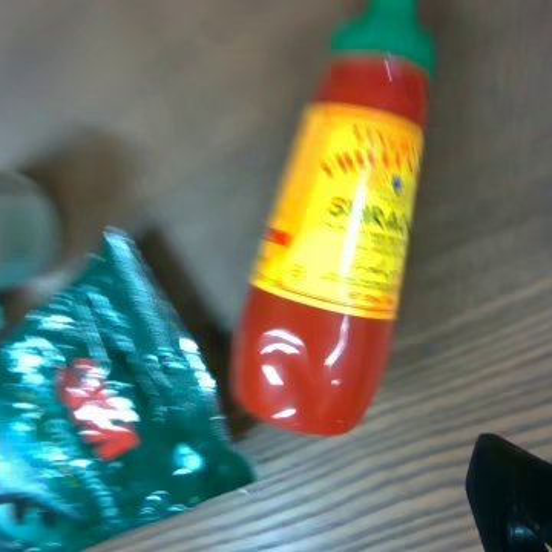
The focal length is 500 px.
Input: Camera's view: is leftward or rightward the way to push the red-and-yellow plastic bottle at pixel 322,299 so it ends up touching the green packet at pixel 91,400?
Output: Leftward.
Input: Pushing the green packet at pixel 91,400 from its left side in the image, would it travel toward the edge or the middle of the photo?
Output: The middle.
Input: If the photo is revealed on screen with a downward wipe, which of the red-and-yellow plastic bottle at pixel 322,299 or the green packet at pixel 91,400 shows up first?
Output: The red-and-yellow plastic bottle.
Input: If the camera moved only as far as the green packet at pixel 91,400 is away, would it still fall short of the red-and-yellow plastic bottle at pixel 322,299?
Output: No.
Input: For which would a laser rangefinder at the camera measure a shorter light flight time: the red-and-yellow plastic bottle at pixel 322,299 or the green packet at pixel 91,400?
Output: The red-and-yellow plastic bottle.
